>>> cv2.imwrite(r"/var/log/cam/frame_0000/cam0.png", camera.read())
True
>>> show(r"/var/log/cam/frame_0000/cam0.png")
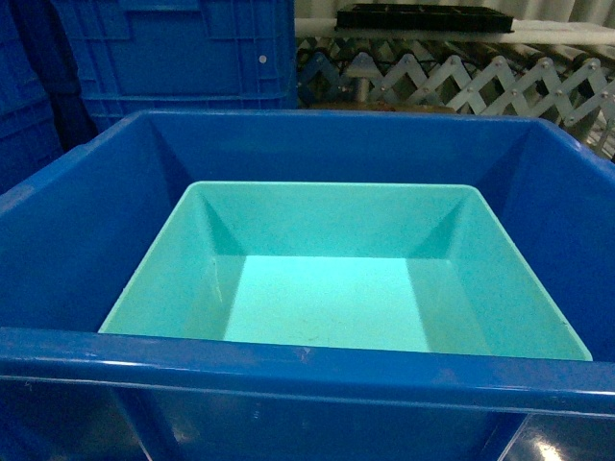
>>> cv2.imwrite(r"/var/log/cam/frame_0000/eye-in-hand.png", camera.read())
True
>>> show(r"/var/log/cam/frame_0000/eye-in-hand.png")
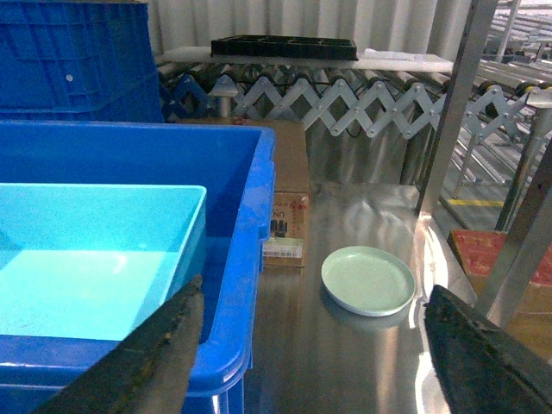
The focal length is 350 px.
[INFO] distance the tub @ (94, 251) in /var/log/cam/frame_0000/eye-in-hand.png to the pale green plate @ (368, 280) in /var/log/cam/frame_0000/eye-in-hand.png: 522 millimeters
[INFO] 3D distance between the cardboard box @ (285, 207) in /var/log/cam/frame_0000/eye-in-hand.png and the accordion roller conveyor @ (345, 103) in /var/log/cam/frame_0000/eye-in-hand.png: 666 millimeters
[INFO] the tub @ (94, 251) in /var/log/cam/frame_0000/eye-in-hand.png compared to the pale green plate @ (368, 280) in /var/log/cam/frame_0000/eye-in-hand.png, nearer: the tub
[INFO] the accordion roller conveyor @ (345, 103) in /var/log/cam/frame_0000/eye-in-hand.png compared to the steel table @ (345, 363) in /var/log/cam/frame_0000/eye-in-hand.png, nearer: the steel table
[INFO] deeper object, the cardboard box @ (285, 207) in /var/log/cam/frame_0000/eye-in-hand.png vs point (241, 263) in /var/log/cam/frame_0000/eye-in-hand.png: the cardboard box @ (285, 207) in /var/log/cam/frame_0000/eye-in-hand.png
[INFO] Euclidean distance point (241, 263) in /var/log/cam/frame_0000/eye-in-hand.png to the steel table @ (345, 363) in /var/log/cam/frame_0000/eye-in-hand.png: 429 millimeters
